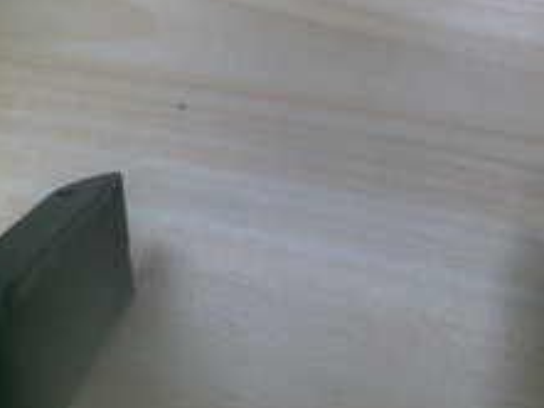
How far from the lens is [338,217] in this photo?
11.0 cm

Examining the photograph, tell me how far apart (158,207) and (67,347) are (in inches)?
1.75

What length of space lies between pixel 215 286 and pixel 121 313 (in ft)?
0.058

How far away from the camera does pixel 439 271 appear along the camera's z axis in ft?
0.341

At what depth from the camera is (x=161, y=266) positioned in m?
0.107

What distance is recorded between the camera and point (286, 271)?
10.5 centimetres

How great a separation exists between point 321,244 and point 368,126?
1.18 inches

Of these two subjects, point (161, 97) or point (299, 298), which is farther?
point (161, 97)

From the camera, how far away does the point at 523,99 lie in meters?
0.119

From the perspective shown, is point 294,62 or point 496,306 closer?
point 496,306

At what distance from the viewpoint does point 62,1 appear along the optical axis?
13.8 cm

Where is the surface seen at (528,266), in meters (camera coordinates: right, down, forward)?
(0.050, 0.012, 0.103)

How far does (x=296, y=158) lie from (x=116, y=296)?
4.7 cm

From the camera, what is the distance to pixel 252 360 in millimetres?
99

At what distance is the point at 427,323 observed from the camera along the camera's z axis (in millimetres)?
100

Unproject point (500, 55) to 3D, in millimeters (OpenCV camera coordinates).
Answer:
(55, -36, 125)

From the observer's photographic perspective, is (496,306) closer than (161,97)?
Yes

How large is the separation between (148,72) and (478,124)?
0.078m

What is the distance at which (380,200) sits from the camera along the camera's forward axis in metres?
0.111

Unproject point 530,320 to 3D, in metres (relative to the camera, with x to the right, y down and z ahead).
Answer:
(0.048, 0.022, 0.099)

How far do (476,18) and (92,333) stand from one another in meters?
0.113
